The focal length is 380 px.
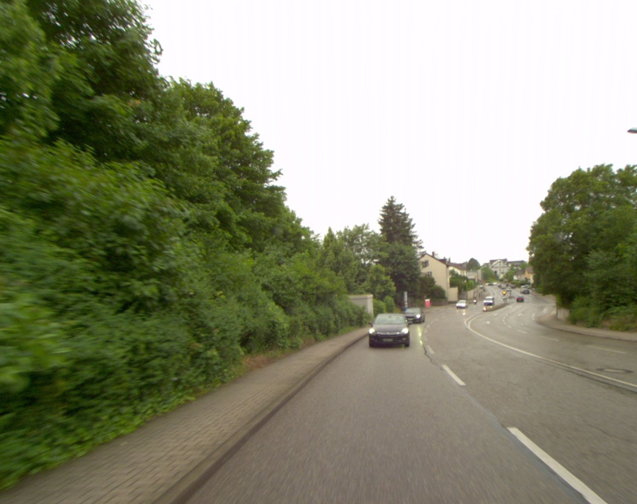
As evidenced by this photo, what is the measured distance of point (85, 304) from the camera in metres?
5.86

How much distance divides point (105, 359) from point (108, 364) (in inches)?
2.8

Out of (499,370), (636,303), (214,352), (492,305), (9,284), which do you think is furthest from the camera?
(492,305)

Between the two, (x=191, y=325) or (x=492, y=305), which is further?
(x=492, y=305)

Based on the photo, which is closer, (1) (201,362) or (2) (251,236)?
(1) (201,362)

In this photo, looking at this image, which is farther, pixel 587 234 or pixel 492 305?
pixel 492 305

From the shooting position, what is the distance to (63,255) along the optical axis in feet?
19.0

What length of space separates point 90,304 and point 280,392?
11.4ft

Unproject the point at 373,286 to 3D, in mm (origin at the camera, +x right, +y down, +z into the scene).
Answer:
(7541, 4645, 50307)

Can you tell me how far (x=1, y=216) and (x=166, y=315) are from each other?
100 inches

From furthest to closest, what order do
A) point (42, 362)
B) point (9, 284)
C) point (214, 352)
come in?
point (214, 352), point (9, 284), point (42, 362)

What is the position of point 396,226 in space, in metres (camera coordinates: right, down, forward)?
(14.66, -4.47, 70.58)

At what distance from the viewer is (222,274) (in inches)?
452

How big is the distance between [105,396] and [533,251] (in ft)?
111

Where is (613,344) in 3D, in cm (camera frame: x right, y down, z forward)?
(1237, 376, 1420)

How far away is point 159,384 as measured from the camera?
5.98 metres

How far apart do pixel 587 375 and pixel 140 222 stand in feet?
31.9

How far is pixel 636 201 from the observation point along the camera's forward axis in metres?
30.7

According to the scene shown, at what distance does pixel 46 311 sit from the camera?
4.96 meters

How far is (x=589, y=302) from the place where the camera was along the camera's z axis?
1053 inches

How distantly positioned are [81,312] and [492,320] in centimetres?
3577

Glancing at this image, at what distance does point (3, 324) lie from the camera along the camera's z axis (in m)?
3.60

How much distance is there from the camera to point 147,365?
5.58 m
